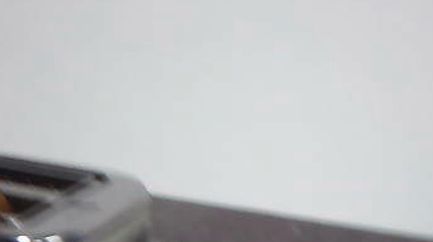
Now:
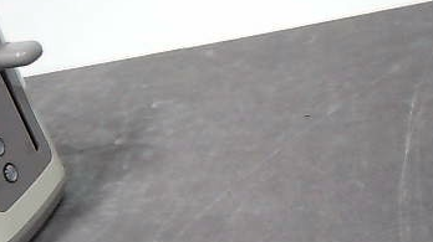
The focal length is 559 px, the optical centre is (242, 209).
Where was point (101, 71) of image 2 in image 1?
[199, 211]
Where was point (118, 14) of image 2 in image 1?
[230, 172]
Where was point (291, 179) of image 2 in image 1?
out of view
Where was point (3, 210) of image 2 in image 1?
out of view
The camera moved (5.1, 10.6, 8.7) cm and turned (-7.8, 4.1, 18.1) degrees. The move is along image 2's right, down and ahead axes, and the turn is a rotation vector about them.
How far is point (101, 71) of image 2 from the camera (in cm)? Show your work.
In image 1: (199, 211)
Lens distortion: small
With the camera's turn undone = (199, 211) rotated by (7.8, -4.1, -18.1) degrees = (149, 155)
Parallax in y = 155 − 71 = 84 px
Pixels from centre = 155 − 209 = -54 px
Depth = (focal length × move down − pixels from centre × move ahead) ÷ parallax = (559 × 10.6 − (-54) × 8.7) ÷ 84 = (5925.4 − (-469.8)) ÷ 84 = 6395.2 ÷ 84 = 76.1 cm
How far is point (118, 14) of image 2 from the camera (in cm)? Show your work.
In image 1: (230, 172)
Lens distortion: small
With the camera's turn undone = (230, 172) rotated by (7.8, -4.1, -18.1) degrees = (167, 107)
Parallax in y = 107 − 14 = 93 px
Pixels from centre = 107 − 209 = -102 px
Depth = (focal length × move down − pixels from centre × move ahead) ÷ parallax = (559 × 10.6 − (-102) × 8.7) ÷ 93 = (5925.4 − (-887.4)) ÷ 93 = 6812.8 ÷ 93 = 73.3 cm
